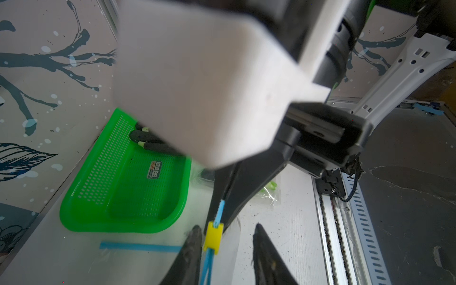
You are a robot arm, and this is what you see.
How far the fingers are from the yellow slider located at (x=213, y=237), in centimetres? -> About 1.0 cm straight-line.
